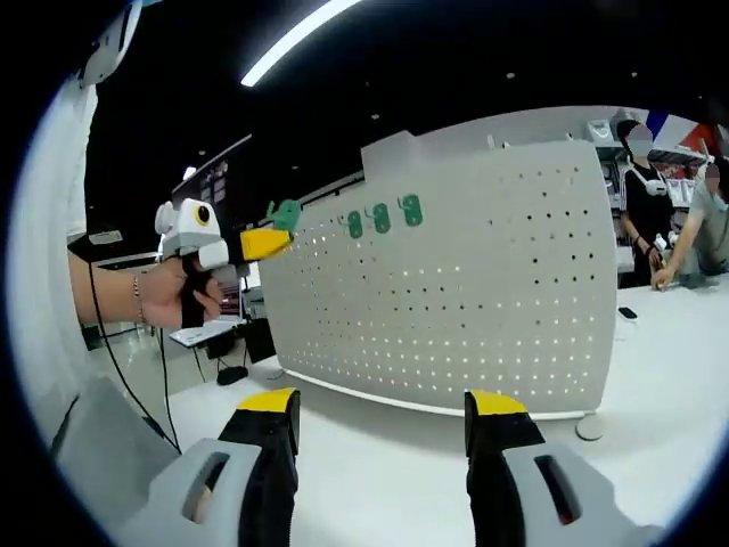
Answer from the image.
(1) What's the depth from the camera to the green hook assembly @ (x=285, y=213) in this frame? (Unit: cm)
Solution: About 22.0 cm.
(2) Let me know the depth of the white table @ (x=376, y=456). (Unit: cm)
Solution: I'd say 26.7 cm.
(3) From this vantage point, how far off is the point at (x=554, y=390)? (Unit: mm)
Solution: I'd say 245 mm.
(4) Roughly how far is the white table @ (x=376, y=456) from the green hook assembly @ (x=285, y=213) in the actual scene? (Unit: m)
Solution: I'd say 0.324 m.
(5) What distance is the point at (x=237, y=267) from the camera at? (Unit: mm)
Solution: The depth is 223 mm.
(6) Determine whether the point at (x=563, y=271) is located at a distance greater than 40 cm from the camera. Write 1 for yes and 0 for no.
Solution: 0
